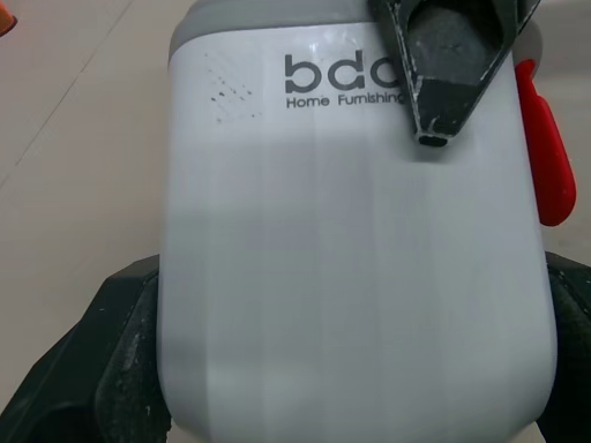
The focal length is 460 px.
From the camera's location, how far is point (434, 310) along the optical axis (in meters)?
0.061

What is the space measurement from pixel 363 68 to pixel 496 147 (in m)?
0.024

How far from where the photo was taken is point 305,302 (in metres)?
0.063

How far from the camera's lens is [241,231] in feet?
0.219

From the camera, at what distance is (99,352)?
62mm

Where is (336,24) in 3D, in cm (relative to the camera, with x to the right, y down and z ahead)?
(0.7, -3.3, 7.6)

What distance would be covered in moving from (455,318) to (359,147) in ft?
0.093

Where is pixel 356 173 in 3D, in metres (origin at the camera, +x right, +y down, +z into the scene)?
(0.009, -0.007, 0.067)

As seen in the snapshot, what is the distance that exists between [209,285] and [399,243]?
2.8 cm

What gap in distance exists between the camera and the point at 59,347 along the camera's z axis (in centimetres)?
6.4

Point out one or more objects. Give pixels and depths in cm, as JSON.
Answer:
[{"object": "white soap case", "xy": [354, 278], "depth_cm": 6.3}]

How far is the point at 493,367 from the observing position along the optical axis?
2.31 inches

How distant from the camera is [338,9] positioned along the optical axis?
77mm

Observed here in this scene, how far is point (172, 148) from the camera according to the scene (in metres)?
0.076

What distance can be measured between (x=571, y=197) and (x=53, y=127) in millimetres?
315
